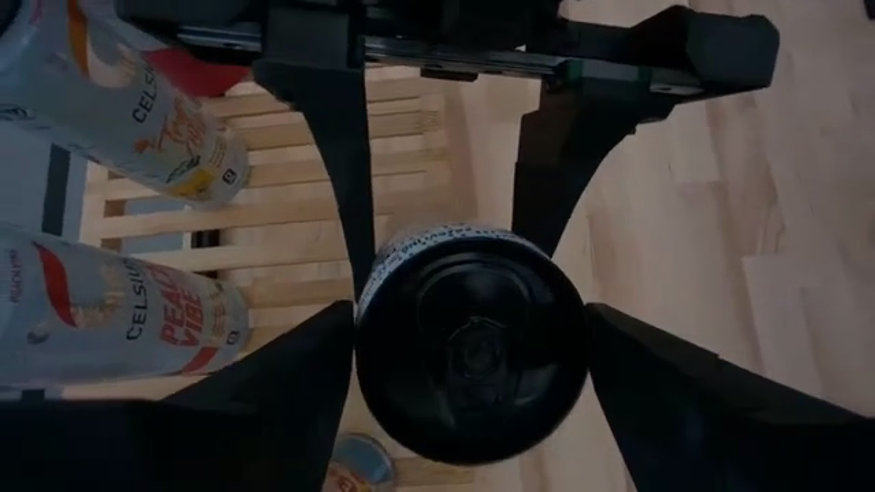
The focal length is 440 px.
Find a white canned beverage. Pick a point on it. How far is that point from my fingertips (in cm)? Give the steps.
Where the fingertips would meet: at (481, 327), depth: about 11.0 cm
White canned beverage: at (86, 94), depth: about 17.1 cm
Ahead = object depth - fingertip depth = 17.1 - 11.0 = 6.1 cm
Right of the fingertips: about -14.8 cm
Down from the fingertips: about -8.0 cm
Straight-line distance = sqrt(ahead^2 + right^2 + down^2) = sqrt(6.1^2 + (-14.8)^2 + (-8.0)^2) = 17.9 cm
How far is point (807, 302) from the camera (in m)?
0.408
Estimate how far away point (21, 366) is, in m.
0.131
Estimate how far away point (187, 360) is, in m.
0.212
